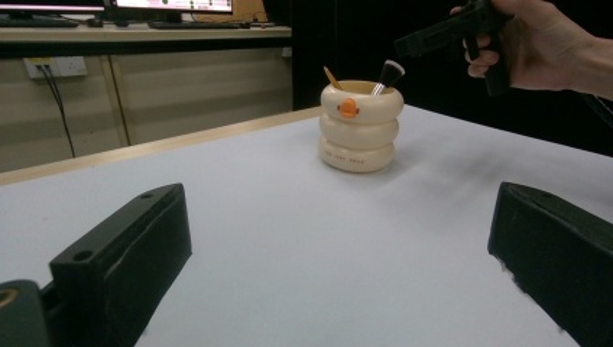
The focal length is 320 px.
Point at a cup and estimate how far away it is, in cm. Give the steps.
Position in the image: (359, 119)
Edge pixels: (319, 124), (397, 128)
Size in the image = sqrt((397 - 319)^2 + (128 - 124)^2) = 78 px
Physical size ≈ 9.6 cm
Distance = focal length * physical size / size in the image = 320 * 9.6 / 78 = 39.4 cm
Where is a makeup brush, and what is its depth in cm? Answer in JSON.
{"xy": [392, 71], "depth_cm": 39.0}
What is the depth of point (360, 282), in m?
0.238
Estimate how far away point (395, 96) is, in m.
0.369
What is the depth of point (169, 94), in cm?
147.0
